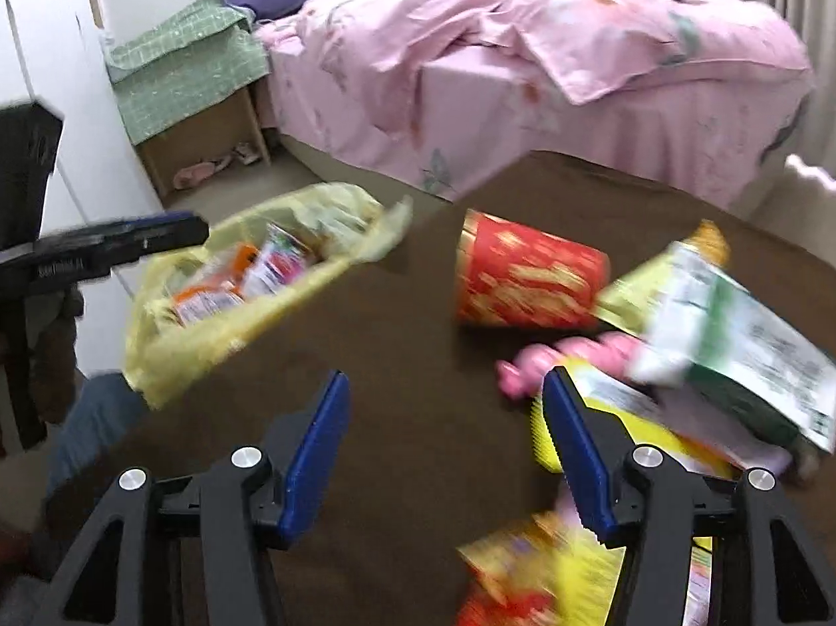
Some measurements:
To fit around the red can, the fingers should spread 2.3 in.
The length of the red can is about 3.3 in.
